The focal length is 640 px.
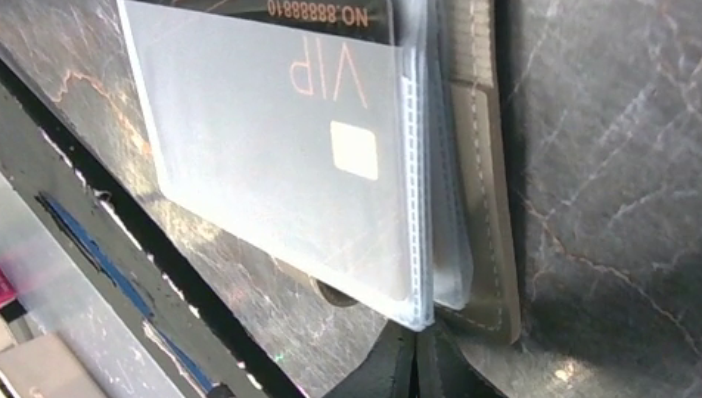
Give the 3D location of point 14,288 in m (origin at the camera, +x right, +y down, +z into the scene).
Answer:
(-0.368, 0.100, 0.739)

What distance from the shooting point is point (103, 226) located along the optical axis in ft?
1.068

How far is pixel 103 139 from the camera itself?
0.262 m

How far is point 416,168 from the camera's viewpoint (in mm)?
104

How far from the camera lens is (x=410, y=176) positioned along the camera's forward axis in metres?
0.105

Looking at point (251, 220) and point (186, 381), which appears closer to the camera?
point (251, 220)

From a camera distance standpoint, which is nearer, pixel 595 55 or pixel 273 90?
pixel 595 55

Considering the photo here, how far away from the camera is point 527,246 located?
0.372ft

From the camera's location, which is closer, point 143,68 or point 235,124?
point 235,124

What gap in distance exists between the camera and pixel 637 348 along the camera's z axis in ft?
0.340

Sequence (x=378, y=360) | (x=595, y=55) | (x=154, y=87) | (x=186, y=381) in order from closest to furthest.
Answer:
(x=595, y=55) < (x=378, y=360) < (x=154, y=87) < (x=186, y=381)

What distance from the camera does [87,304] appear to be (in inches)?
18.16

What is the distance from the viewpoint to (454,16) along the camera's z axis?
0.319 feet

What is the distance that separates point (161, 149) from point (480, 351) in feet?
0.312

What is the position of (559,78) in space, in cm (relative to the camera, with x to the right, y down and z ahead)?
(3.1, -1.8, 9.2)

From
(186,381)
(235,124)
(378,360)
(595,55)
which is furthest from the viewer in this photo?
(186,381)

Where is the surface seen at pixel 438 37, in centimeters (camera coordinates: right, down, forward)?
(1.4, -2.5, 10.0)

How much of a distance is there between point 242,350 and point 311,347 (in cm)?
7.4

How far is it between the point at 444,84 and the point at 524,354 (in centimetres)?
6.0

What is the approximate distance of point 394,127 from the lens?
102mm

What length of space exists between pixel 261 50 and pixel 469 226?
0.163ft

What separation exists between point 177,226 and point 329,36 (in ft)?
0.532

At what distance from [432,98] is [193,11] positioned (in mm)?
56
